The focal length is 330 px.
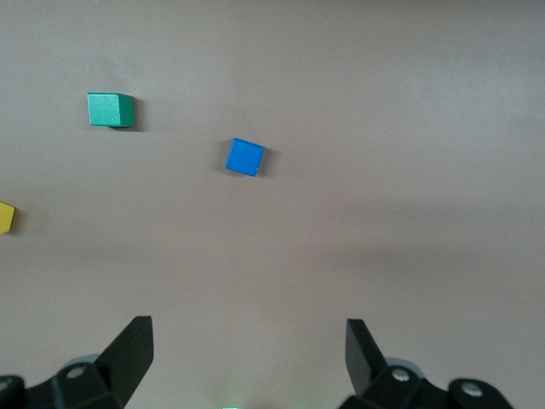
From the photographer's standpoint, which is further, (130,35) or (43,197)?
(43,197)

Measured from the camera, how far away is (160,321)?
2.093 ft

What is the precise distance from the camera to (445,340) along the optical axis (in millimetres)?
651

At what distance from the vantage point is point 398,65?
0.537 metres

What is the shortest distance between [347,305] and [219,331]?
25.4cm

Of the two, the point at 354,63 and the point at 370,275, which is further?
the point at 370,275

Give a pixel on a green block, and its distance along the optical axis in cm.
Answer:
(110, 110), 50.0 cm

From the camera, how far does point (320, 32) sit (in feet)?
1.723

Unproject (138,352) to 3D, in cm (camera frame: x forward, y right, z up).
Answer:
(13.7, -5.7, -6.1)

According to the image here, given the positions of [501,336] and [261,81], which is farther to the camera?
[501,336]

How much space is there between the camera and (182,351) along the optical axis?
653 millimetres

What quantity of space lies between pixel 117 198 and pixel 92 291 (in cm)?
19.3

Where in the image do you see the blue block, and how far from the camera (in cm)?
(246, 158), 52.6 cm

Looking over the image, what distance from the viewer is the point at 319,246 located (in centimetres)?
60.5

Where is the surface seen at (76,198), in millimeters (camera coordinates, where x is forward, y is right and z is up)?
(582, -353, 12)

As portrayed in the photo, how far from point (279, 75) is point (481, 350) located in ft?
2.162

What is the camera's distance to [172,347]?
65.1cm

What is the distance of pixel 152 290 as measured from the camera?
24.54 inches

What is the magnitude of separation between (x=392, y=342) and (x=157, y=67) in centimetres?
66.6
